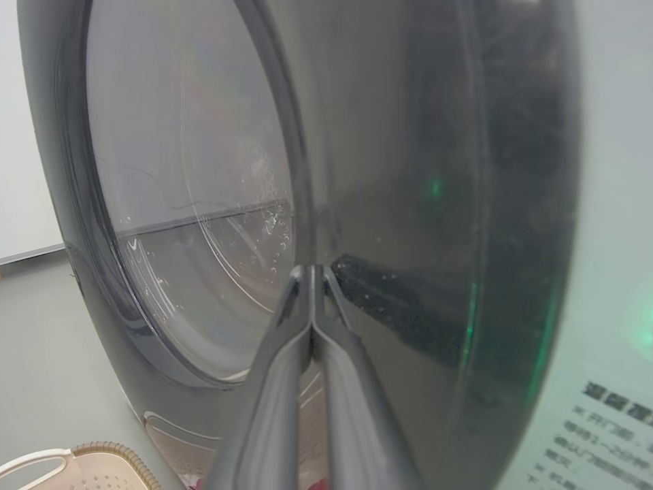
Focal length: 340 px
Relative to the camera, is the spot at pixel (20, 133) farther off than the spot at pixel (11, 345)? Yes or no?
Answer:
Yes
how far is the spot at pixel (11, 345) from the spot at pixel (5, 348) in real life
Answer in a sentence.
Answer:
The straight-line distance between the spot at pixel (5, 348) and the spot at pixel (11, 345) is 0.014m.
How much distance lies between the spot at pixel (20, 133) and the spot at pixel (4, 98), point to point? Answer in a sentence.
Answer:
The distance from the spot at pixel (20, 133) to the spot at pixel (4, 98) is 0.091m.
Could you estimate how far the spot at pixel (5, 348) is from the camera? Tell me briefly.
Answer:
The depth at the spot at pixel (5, 348) is 0.645m.
